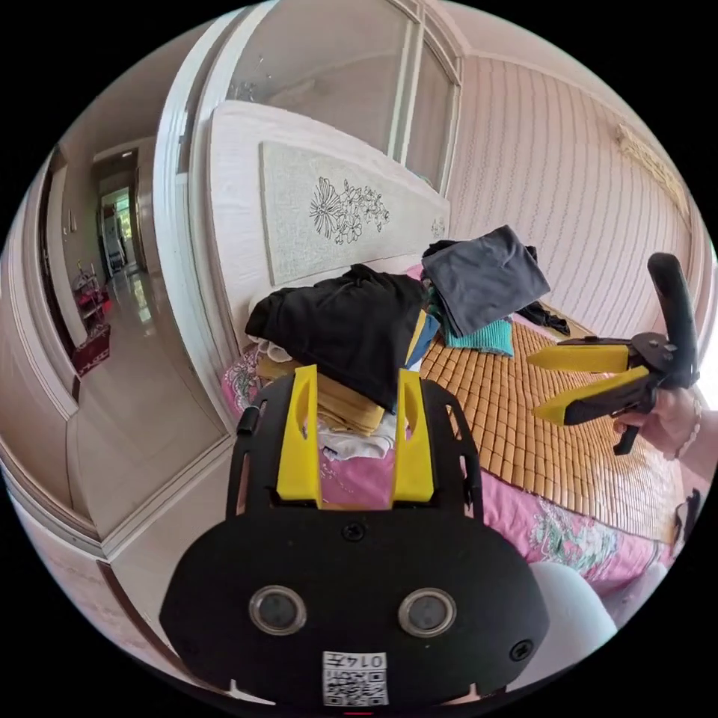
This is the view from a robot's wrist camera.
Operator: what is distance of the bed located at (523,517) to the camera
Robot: 0.223 m.
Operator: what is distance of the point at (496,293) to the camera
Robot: 0.488 m.
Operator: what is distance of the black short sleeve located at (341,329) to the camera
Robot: 0.268 m.
